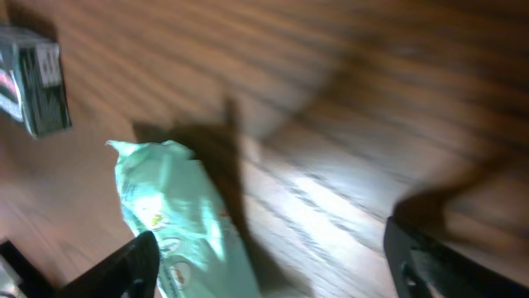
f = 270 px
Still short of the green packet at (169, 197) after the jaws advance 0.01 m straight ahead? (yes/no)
yes
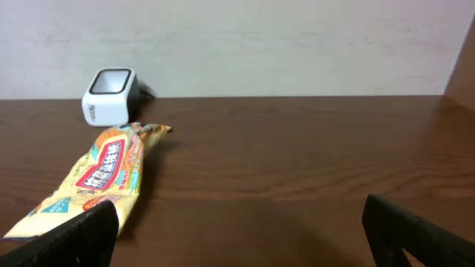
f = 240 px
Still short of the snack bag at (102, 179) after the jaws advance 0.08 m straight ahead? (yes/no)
yes
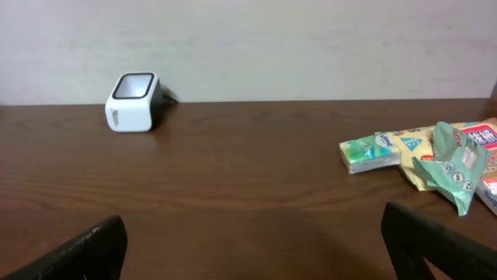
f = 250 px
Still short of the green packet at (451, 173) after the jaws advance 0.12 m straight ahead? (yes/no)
yes
